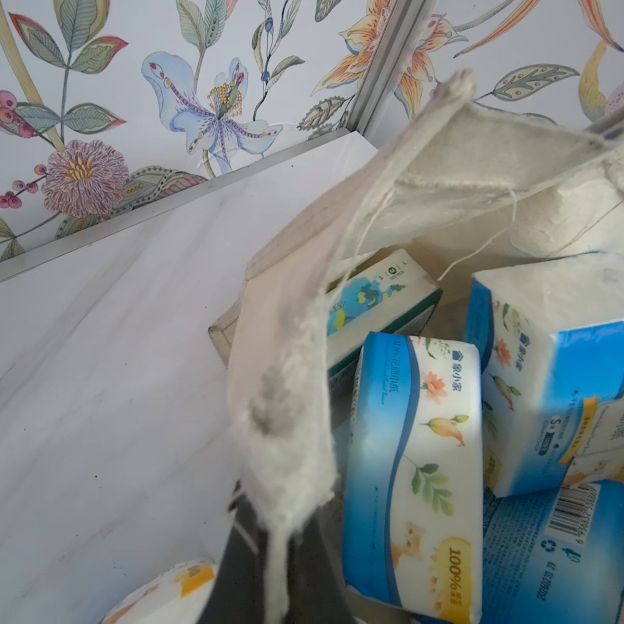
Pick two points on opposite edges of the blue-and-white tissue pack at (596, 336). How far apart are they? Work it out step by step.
Actual size ~ 13.4 cm
Opposite edges: (585, 253), (615, 476)
Size in the image = sqrt((615 - 585)**2 + (476 - 253)**2) = 225 px
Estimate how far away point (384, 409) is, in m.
0.19
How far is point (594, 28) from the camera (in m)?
0.39
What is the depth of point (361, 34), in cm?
49.8
